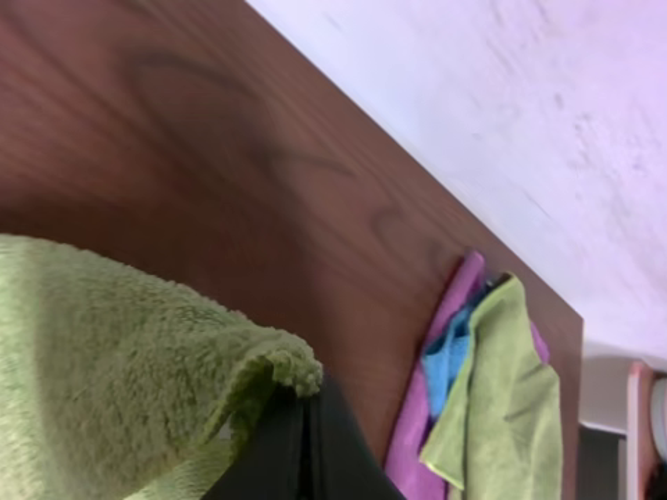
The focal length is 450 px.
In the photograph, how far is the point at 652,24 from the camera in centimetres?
32.5

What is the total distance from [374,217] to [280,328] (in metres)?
0.148

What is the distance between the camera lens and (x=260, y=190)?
0.332 metres

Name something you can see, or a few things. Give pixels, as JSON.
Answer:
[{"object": "cloth", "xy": [32, 363]}]

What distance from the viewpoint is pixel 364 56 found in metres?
0.391

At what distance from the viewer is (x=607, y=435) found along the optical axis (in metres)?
1.012

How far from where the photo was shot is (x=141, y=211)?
266 mm

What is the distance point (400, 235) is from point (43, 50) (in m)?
0.324

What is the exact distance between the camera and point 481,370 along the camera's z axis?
454 millimetres

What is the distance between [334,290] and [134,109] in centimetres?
20.3

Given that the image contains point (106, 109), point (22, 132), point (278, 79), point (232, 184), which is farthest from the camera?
point (278, 79)

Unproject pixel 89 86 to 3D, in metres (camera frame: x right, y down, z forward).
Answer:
(-0.141, -0.095, 0.251)

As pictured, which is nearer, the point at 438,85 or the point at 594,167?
the point at 438,85

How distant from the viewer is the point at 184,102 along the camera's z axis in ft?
0.962

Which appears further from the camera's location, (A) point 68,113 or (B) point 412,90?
(B) point 412,90

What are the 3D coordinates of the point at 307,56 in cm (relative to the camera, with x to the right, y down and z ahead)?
(-2.2, -16.7, 38.5)

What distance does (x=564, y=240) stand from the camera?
2.033 ft
